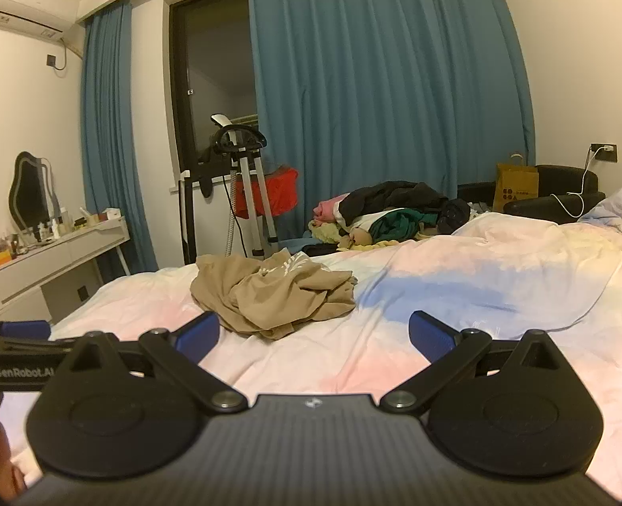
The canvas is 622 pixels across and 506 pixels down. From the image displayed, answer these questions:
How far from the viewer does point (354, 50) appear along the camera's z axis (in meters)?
1.397

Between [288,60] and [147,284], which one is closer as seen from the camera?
[147,284]

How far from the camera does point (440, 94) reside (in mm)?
1435

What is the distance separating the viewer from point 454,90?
143.9 centimetres

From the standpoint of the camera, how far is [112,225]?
4.933ft

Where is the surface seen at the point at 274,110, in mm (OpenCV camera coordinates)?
(-204, -783, 1495)

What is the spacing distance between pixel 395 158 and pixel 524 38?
1.358 metres

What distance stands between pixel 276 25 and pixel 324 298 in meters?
1.653

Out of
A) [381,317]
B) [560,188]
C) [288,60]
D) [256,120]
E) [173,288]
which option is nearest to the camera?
[381,317]

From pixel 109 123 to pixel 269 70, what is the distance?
113.0cm

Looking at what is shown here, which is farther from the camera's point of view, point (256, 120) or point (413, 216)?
point (256, 120)

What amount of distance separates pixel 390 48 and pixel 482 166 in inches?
35.82

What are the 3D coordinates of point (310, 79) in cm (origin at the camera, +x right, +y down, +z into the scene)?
(-0.4, -98.0, 147.0)

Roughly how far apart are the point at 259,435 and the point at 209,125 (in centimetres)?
202.8

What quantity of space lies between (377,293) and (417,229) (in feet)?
2.793

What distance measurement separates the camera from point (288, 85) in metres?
1.464

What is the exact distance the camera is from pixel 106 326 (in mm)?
463

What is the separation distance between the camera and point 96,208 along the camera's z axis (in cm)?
164.2

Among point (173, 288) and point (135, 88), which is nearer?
point (173, 288)

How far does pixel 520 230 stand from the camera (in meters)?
0.568

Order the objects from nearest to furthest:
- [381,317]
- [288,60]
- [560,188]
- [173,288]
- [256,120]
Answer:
[381,317], [173,288], [560,188], [288,60], [256,120]

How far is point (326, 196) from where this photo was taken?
1646mm

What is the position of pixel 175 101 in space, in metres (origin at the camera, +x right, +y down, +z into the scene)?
(-0.931, -1.030, 1.681)
